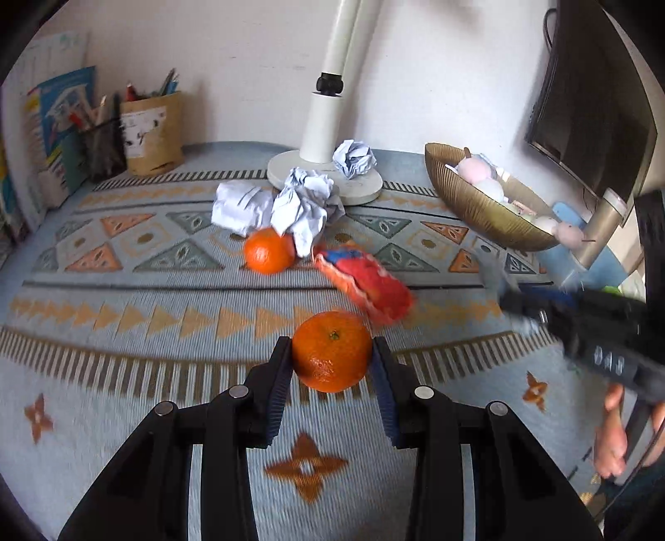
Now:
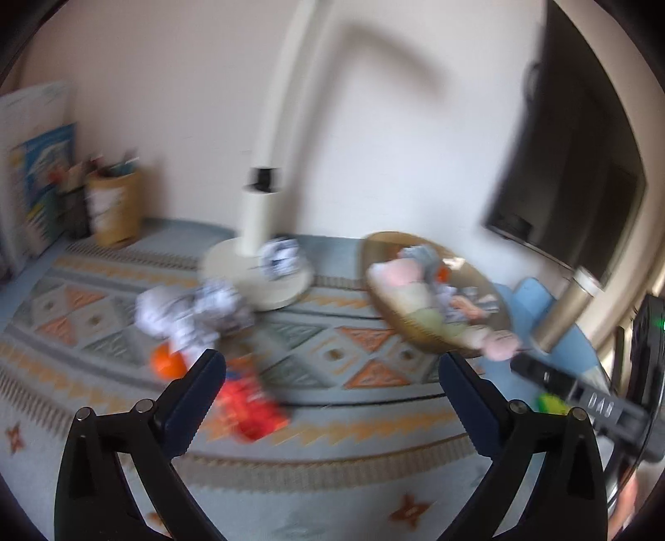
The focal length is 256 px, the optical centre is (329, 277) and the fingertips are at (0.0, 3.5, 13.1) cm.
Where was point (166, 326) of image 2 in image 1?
[256, 213]
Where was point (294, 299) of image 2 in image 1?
[375, 196]
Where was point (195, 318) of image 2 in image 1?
[298, 193]
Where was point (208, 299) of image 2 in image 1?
[302, 181]
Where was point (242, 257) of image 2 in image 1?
[310, 162]
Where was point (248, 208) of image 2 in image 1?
[316, 112]
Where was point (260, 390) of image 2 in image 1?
[382, 269]
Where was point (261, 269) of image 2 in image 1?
[337, 168]
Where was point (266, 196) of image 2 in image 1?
[335, 100]
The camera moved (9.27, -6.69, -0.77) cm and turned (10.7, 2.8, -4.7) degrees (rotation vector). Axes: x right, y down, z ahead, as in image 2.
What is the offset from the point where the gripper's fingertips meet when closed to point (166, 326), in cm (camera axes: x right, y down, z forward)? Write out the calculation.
In image 1: (256, 213)
Lens distortion: too large to triangulate
Estimated depth: about 21.1 cm
Right of the camera: about -16.1 cm
Down from the camera: about 4.8 cm
From the fingertips = (right, down, depth) - fingertips = (-16.1, 4.8, 21.1) - (0.0, 3.5, 13.1) = (-16.1, 1.3, 8.0) cm
If I closed now, would that point be between the fingertips? no
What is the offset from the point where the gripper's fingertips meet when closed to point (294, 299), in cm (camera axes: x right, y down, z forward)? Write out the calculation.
In image 1: (375, 196)
Lens distortion: small
With the camera's turn undone = (375, 196) rotated by (-10.7, -2.8, 4.7) degrees = (365, 250)
Parallax in x = 365 - 294 = 71 px
Pixels from centre = 365 - 329 = 36 px
Depth = (focal length * move right - pixels from centre * move ahead) / parallax = (256 * 9.27 - 36 * (-0.77)) / 71 = (2373.12 - (-27.72)) / 71 = 2400.84 / 71 = 33.8 cm
Right of the camera = (x - centre x) * depth / focal length = (294 - 329) * 33.8 / 256 = -4.6 cm
Down from the camera = (y - centre y) * depth / focal length = (299 - 277) * 33.8 / 256 = 2.9 cm
From the fingertips = (right, down, depth) - fingertips = (-4.6, 2.9, 33.8) - (0.0, 3.5, 13.1) = (-4.6, -0.6, 20.7) cm
If I closed now, would that point be between the fingertips? no
